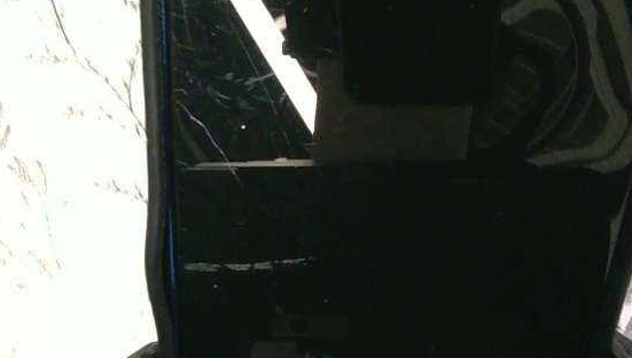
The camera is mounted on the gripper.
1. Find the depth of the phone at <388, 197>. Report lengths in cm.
7.4 centimetres
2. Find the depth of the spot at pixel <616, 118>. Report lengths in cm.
6.9 centimetres
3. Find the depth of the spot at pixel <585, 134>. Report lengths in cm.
7.0 centimetres
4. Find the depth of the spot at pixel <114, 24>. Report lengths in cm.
20.6 centimetres
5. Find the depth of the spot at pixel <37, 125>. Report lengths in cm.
20.0 centimetres
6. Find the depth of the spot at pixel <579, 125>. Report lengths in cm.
7.0 centimetres
